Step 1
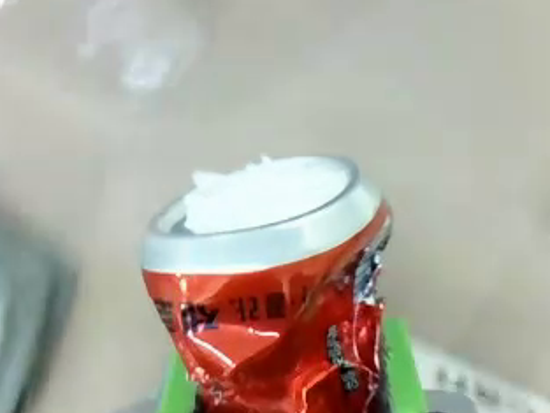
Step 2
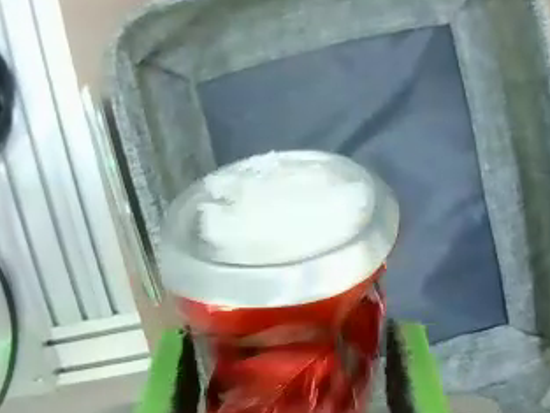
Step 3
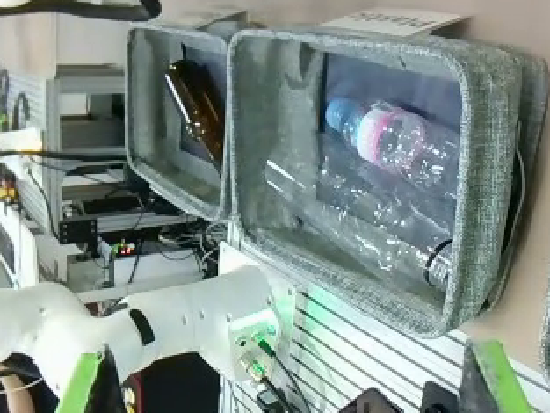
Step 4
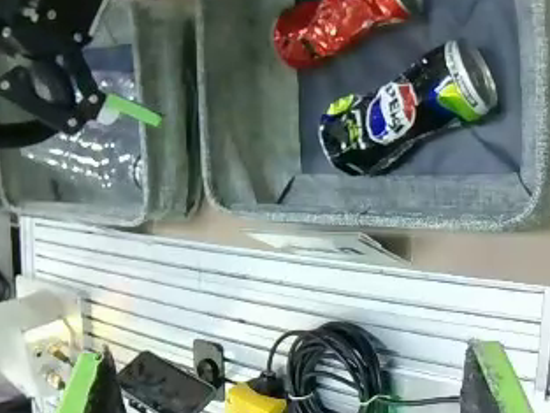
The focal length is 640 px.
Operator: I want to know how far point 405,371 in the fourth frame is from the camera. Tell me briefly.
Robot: Somewhere near 66.6 cm.
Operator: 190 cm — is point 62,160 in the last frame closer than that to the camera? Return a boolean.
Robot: true
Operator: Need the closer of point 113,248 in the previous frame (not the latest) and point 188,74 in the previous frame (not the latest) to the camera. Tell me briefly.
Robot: It's point 188,74 in the previous frame (not the latest).
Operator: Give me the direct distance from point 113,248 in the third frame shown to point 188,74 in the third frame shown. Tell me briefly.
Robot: About 183.8 cm, straight-line.
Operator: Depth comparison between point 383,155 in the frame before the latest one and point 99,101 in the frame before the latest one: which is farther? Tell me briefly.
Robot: I think point 99,101 in the frame before the latest one.
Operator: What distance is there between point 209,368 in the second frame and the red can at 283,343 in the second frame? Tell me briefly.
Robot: Just about 1.7 cm.
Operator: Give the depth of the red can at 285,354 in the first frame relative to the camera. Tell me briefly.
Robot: 11.8 cm, roughly.
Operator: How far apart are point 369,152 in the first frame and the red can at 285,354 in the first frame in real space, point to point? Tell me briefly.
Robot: Estimated: 27.3 cm.
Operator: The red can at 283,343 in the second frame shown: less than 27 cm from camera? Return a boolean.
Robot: true
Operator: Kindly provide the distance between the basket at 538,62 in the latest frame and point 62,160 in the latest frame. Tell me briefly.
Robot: Close to 62.6 cm.
